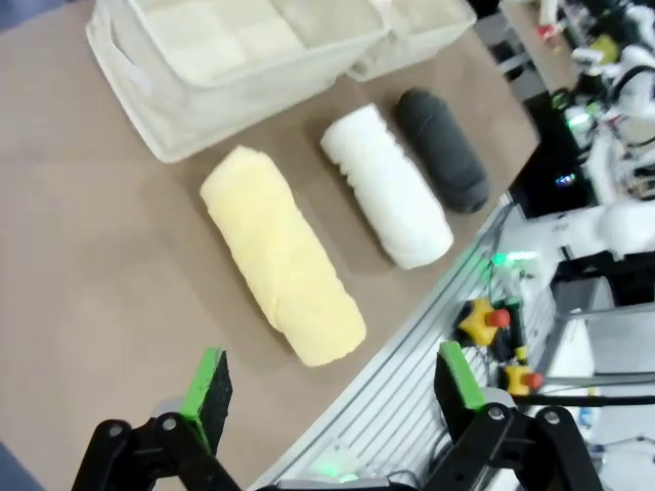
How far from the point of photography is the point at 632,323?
2.065 meters

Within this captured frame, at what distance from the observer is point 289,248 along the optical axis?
341mm

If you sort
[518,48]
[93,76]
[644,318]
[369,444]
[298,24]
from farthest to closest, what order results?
[644,318]
[518,48]
[369,444]
[298,24]
[93,76]

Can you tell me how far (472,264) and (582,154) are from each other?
4.499 ft

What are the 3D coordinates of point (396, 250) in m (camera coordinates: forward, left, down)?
(0.454, -0.087, -0.001)

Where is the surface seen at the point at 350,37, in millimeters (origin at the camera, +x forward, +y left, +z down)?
(431, -32, -281)

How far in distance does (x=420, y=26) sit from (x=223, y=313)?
65.3 cm

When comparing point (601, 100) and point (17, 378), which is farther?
point (601, 100)

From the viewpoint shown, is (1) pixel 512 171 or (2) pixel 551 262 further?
(2) pixel 551 262

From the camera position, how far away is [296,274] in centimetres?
34.1

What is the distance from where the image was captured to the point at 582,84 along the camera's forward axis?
0.677 m

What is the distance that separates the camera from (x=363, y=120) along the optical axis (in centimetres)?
42.2

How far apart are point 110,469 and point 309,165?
1.356ft

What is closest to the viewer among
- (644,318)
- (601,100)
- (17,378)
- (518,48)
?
(17,378)

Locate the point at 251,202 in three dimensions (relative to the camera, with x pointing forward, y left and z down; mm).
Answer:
(329, 68, -45)

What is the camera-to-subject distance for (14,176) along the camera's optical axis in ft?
0.872

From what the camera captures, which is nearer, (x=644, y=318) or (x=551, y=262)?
(x=551, y=262)

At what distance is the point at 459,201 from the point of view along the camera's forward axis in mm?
535

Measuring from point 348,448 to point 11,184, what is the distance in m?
0.612

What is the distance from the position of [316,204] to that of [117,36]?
0.970ft

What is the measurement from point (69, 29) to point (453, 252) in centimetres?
63.4

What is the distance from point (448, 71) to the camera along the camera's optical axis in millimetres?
683

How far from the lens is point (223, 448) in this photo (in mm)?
335
